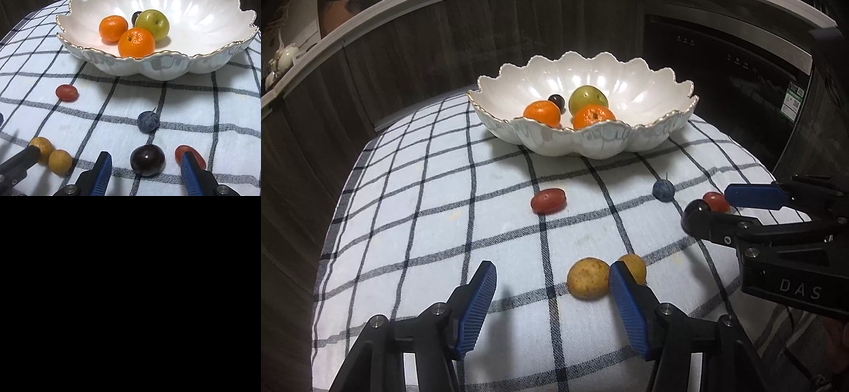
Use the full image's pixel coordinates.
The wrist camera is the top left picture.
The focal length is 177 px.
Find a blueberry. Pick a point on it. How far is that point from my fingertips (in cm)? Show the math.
Where the fingertips would meet: at (147, 156), depth ~ 12.9 cm
Blueberry: at (148, 121), depth ~ 16.3 cm
Ahead = object depth - fingertip depth = 16.3 - 12.9 = 3.4 cm
Right of the fingertips ~ 0.1 cm
Down from the fingertips ~ -2.4 cm
Total distance = sqrt(ahead**2 + right**2 + down**2) = sqrt(3.4**2 + 0.1**2 + (-2.4)**2) = 4.2 cm
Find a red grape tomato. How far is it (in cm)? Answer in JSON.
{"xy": [66, 93], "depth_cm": 18.9}
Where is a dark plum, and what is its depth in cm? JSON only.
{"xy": [147, 159], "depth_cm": 13.1}
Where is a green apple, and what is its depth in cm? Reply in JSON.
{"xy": [153, 24], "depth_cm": 21.3}
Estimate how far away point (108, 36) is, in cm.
23.5
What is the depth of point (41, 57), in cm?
25.1
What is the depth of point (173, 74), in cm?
16.0
